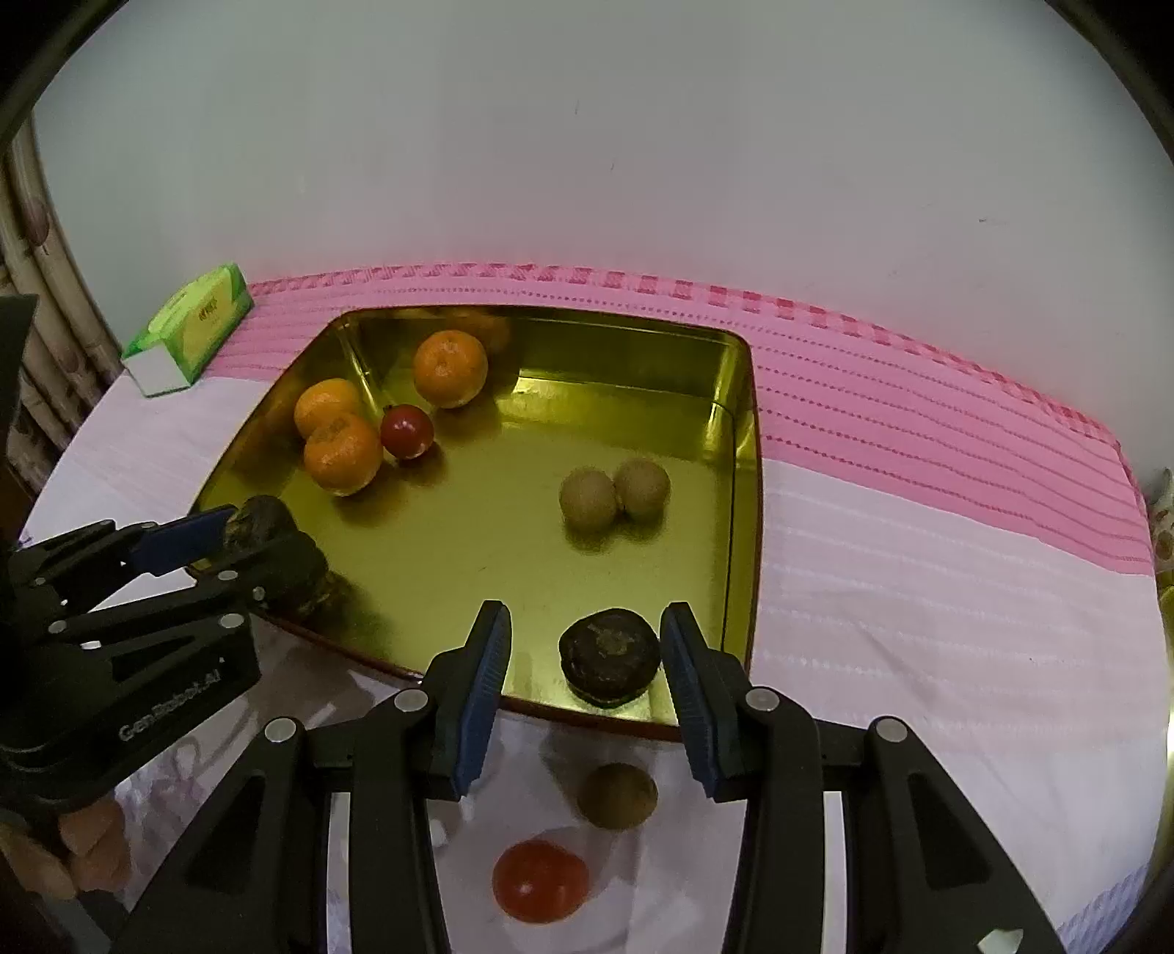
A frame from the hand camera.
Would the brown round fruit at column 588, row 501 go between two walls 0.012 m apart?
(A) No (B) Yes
(A)
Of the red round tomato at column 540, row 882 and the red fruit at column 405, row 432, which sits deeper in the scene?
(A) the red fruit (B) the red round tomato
(A)
